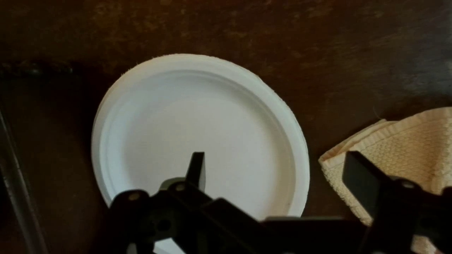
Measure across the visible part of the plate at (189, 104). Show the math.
True span ≈ 24.1 cm
Opposite edges: (94, 123), (306, 145)
Span in the image = √((306 - 94)² + (145 - 123)²) = 213 px
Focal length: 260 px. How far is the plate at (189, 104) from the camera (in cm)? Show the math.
Distance from the camera = focal length · true span / span in the image = 260 · 24.1 / 213 = 29.4 cm
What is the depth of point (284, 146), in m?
0.275
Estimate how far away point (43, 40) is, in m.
0.324
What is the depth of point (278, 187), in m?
0.292
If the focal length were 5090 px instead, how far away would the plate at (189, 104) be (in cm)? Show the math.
Distance from the camera = focal length · true span / span in the image = 5090 · 24.1 / 213 = 575.9 cm
